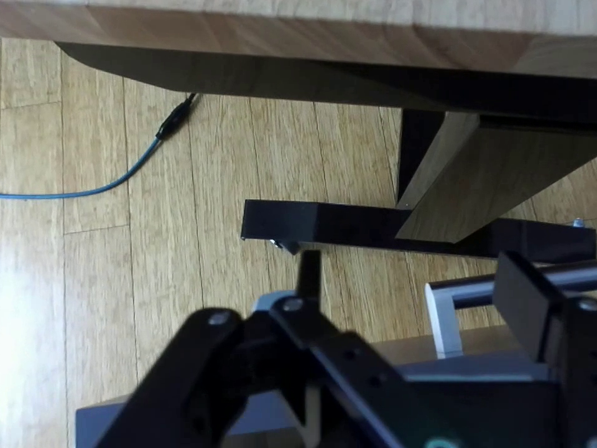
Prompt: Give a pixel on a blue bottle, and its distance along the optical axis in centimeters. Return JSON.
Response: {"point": null, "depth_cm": null}

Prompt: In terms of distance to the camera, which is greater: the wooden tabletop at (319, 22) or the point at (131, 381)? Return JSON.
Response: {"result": "point at (131, 381)"}

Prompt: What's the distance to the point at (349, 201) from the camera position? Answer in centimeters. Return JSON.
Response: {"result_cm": 97.0}

